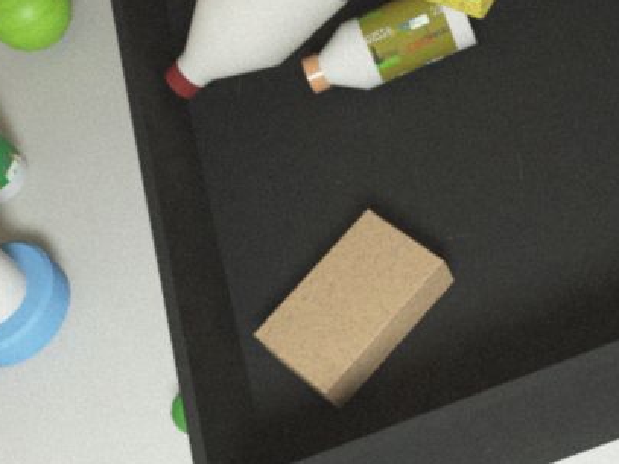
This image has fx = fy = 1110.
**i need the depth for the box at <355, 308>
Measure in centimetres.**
about 78.4 cm

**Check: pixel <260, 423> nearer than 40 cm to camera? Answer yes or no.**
no

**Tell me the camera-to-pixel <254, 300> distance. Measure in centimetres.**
about 85.8 cm

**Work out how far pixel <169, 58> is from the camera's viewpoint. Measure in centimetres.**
about 99.0 cm

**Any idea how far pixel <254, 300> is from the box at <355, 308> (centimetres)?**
about 10.5 cm

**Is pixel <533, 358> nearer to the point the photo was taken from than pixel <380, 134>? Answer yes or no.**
yes

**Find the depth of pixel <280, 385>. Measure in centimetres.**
about 81.2 cm

